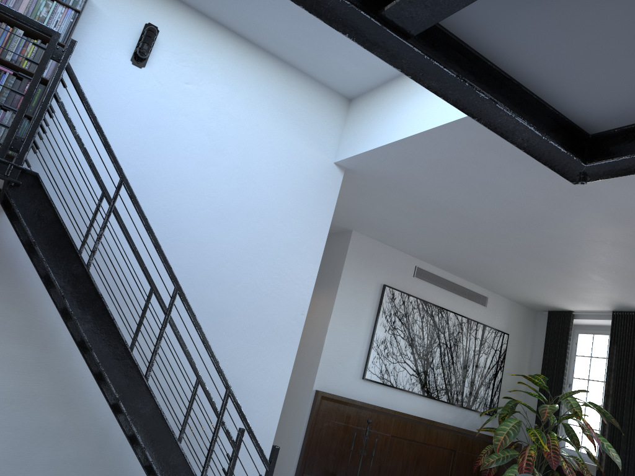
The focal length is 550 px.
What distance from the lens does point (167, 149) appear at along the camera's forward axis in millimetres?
4447

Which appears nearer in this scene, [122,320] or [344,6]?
[344,6]

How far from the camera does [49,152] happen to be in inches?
157

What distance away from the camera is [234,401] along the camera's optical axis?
360cm

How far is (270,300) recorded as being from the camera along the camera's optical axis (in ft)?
15.7

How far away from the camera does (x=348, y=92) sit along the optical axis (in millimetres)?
5349

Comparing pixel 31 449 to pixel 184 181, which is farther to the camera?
pixel 184 181

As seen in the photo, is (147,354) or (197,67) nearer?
(147,354)

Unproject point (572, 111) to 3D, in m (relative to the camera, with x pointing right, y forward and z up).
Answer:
(0.54, 1.18, 0.22)

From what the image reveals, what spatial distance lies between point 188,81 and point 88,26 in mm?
841

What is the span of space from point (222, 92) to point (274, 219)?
3.91 ft

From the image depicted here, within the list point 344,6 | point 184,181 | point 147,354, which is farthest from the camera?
point 184,181

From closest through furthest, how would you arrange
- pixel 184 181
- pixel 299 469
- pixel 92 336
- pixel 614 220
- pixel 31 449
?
pixel 92 336 → pixel 31 449 → pixel 184 181 → pixel 614 220 → pixel 299 469

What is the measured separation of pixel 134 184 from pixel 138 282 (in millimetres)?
764

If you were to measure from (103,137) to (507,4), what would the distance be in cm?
292

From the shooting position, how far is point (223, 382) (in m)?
3.58

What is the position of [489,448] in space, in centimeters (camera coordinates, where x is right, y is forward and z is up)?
(238, 760, -322)

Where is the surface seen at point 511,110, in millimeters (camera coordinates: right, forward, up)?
(391, 1105, 212)

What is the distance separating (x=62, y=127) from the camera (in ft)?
13.3

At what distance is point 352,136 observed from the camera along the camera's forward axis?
5174 mm

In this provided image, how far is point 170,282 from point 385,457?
171 inches

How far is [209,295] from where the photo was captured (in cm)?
449

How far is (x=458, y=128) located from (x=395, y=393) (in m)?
4.51
